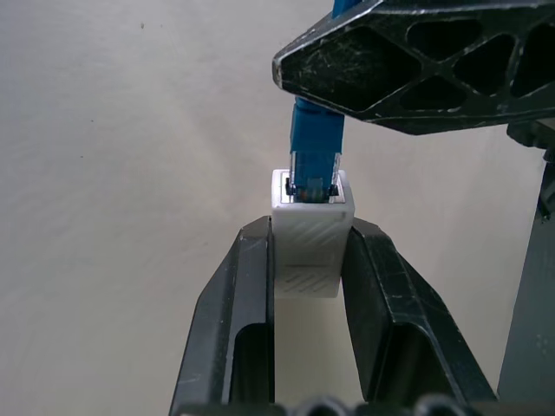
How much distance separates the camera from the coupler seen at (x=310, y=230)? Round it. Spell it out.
three inches
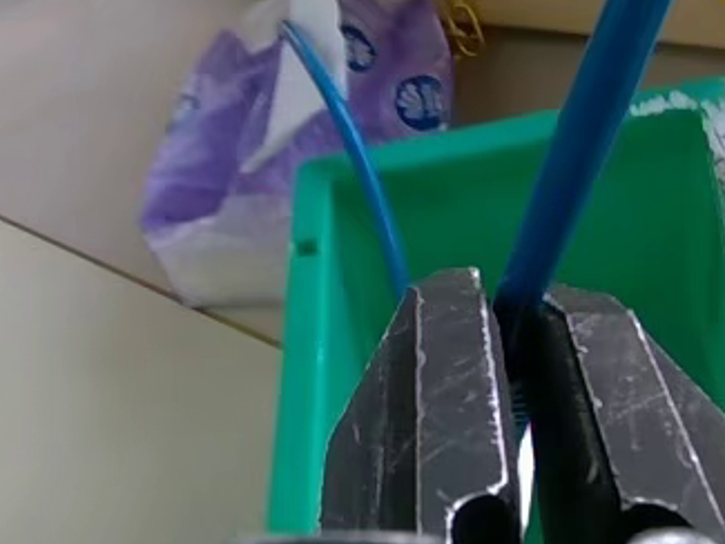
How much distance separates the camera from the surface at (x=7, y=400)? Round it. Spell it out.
thirteen inches
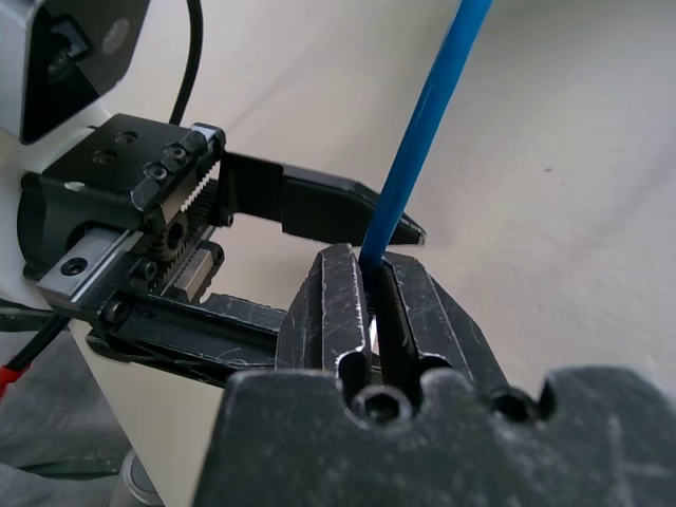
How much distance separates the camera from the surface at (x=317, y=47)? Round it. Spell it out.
ten inches
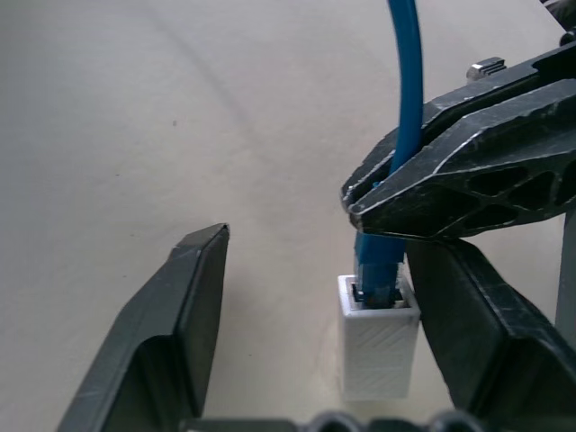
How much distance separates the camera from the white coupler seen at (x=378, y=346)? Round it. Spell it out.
four inches
